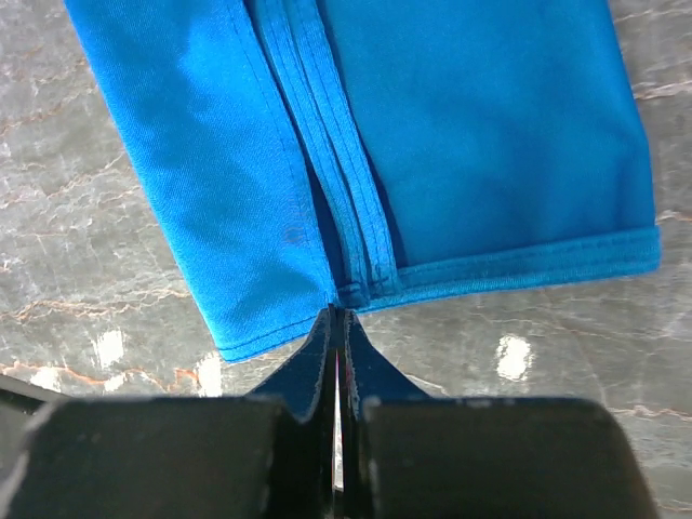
[request] I'm wondering how far the surface at (454, 368) is from the surface at (570, 495). Answer in metres. Return JSON.
[reply] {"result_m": 0.136}
[request] What is the distance between the camera and the surface at (233, 29) (metres)? Return JSON.
[reply] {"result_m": 0.141}
[request] How far is the surface at (570, 495) from where the picture was taken (metres)? Return JSON.
[reply] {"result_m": 0.030}
[request] Depth to the surface at (689, 368), please. Answer in metres. Return JSON.
[reply] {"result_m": 0.135}
[request] How far apart are the surface at (233, 29) and the surface at (203, 156) in real space, point to point (metres)? Return JSON.
[reply] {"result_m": 0.043}
[request] How far from the surface at (473, 268) is the surface at (402, 342) (metres)? Return JSON.
[reply] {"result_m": 0.042}
[request] Estimate the camera's range to the surface at (454, 368). Answer in metres. Return JSON.
[reply] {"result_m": 0.161}
